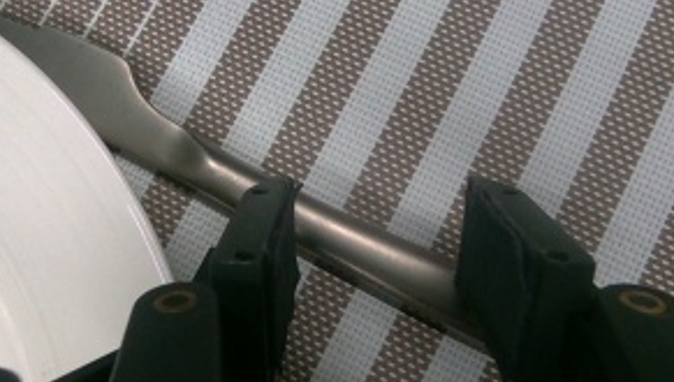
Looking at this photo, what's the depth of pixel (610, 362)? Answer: 6.1 cm
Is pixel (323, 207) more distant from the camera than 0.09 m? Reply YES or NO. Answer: YES
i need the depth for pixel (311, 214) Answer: 11.5 cm
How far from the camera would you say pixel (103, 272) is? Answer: 8.7 cm
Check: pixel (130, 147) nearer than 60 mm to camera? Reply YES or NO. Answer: NO
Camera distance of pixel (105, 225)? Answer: 8.8 cm
